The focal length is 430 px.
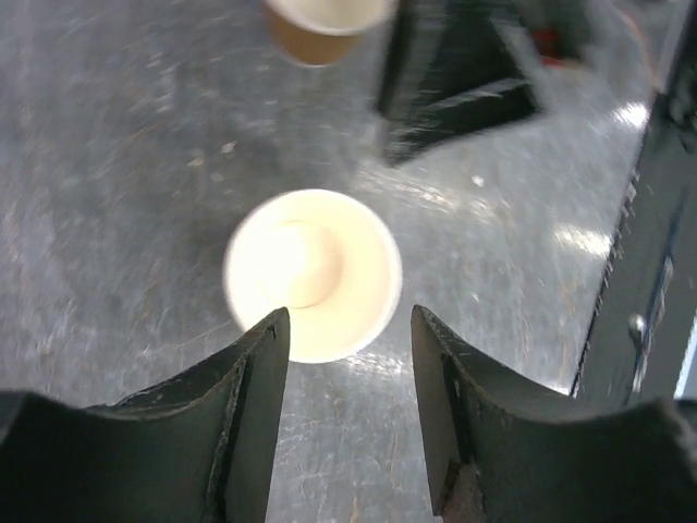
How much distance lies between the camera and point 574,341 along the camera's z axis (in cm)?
39.6

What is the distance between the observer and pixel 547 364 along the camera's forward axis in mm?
391

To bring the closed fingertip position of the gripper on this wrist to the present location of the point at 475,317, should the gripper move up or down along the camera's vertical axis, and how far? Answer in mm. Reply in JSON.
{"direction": "down", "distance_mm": 29}

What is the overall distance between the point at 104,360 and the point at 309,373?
150mm

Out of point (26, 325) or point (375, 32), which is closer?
point (26, 325)

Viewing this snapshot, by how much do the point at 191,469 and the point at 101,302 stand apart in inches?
11.30

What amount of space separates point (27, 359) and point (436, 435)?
1.023 feet

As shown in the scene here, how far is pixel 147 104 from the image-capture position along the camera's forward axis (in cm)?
29.9

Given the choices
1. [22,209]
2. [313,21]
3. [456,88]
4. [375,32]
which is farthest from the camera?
[375,32]

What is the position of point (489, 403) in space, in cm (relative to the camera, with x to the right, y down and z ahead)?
(2.3, 2.4, 7.3)

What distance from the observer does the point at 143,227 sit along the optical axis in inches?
11.99

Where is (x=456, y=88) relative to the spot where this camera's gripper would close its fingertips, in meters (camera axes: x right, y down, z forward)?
(0.044, -0.091, 0.028)

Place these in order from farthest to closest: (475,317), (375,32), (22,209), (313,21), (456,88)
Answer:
(475,317) > (375,32) > (22,209) > (313,21) > (456,88)

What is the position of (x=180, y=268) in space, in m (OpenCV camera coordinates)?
(-0.128, 0.004, 0.313)

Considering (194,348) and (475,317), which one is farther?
(475,317)

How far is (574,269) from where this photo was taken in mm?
390

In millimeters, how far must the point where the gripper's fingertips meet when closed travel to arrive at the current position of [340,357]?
79

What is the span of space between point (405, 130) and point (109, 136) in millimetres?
219

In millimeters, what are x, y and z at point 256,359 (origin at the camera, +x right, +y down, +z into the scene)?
(-23, 22, 100)

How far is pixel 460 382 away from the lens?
0.087m

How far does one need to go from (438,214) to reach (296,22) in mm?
184

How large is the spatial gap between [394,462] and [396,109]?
297mm

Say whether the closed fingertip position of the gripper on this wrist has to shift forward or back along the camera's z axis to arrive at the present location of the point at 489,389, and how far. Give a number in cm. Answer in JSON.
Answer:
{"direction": "back", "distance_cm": 6.7}

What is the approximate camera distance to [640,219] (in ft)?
1.313

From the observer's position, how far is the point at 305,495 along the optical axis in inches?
13.71

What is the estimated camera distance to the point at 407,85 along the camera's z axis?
175 millimetres
